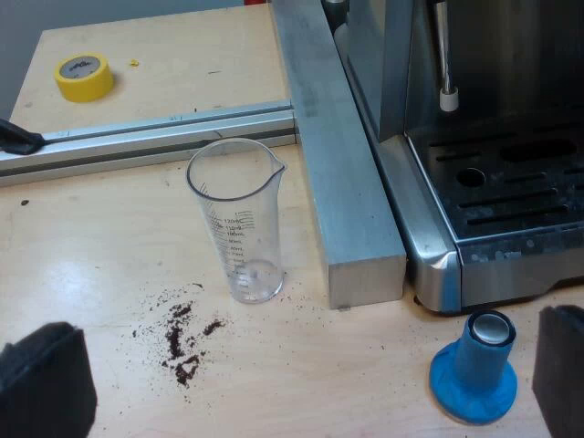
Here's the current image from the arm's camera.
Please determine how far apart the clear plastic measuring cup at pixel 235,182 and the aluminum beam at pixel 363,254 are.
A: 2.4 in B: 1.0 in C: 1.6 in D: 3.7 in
D
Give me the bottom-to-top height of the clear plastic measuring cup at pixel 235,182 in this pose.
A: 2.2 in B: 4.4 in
B
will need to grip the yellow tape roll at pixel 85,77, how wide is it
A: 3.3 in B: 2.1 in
B
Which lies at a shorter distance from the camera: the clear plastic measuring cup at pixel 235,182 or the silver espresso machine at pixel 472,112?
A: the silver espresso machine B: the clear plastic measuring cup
B
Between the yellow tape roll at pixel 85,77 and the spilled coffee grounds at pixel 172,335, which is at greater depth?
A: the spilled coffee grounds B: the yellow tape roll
B
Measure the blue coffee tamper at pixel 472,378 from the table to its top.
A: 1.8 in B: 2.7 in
B
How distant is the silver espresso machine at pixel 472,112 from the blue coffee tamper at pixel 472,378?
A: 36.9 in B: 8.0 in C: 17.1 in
B
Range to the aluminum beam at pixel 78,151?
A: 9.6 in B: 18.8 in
B
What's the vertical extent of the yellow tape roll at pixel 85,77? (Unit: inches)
0.9 in.
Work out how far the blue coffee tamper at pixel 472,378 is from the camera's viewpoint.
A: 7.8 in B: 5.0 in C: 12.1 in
C
